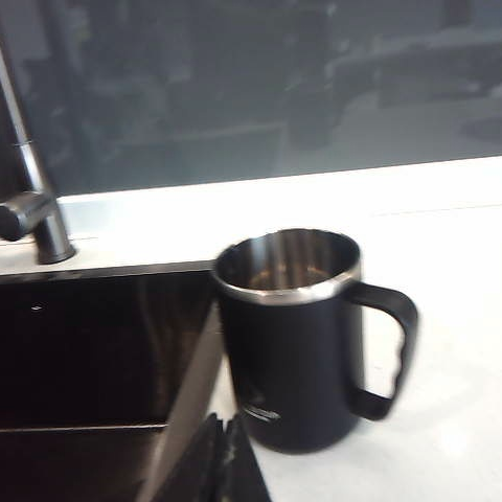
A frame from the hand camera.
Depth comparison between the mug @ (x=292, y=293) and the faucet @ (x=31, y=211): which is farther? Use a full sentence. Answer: Of the two, the mug @ (x=292, y=293) and the faucet @ (x=31, y=211), the farther is the faucet.
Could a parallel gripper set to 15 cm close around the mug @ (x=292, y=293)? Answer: yep
